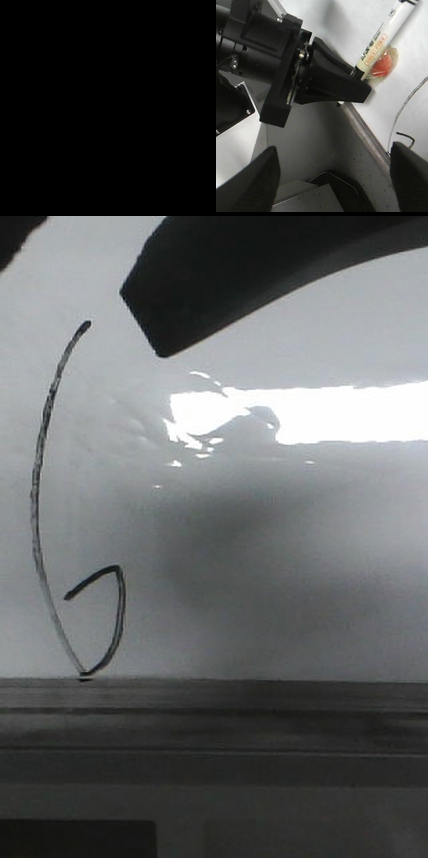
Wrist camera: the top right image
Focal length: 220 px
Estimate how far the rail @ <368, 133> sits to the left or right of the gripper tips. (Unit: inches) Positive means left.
-1.6
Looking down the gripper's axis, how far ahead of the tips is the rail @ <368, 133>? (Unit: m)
0.124
